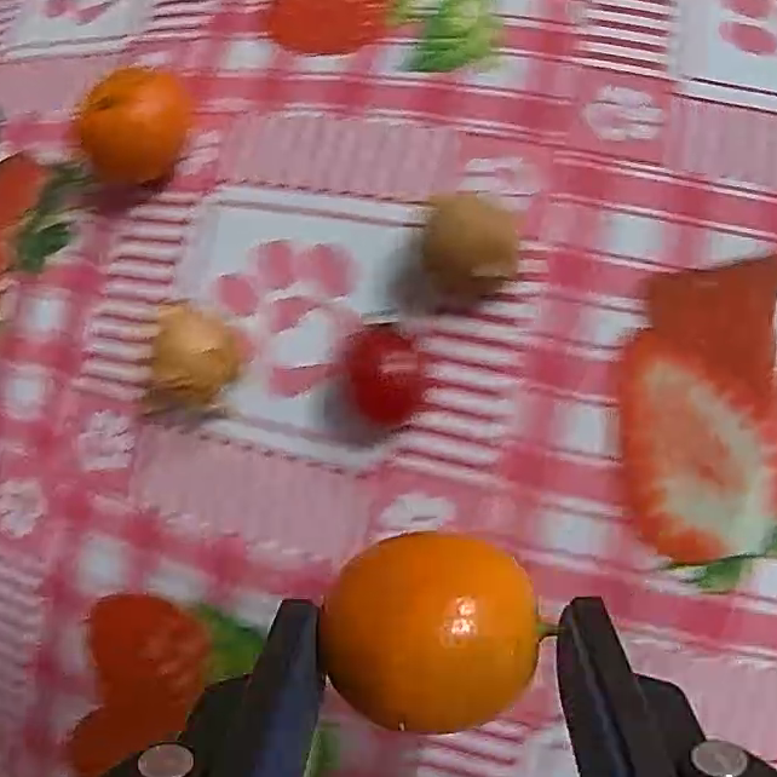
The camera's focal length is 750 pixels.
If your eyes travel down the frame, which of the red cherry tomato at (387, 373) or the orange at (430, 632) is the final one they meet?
the orange
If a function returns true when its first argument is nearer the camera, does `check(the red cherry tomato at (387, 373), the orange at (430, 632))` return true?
no
